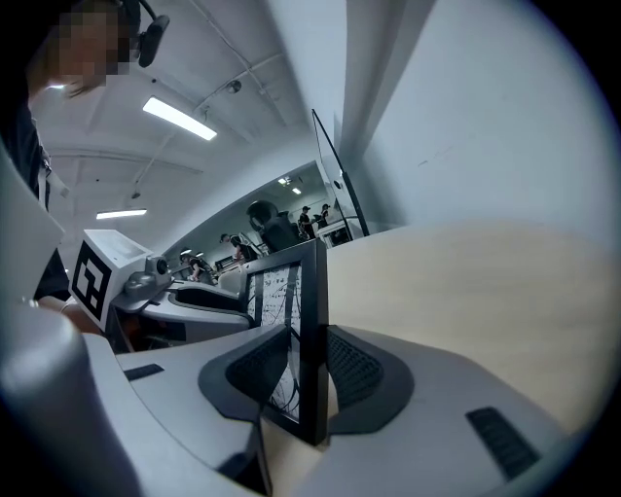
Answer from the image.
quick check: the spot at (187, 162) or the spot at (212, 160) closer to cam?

spot at (187, 162)

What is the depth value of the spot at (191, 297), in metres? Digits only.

0.13

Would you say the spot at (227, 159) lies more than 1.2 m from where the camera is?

Yes.

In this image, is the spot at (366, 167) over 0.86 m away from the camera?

Yes.

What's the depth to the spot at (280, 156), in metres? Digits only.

2.82

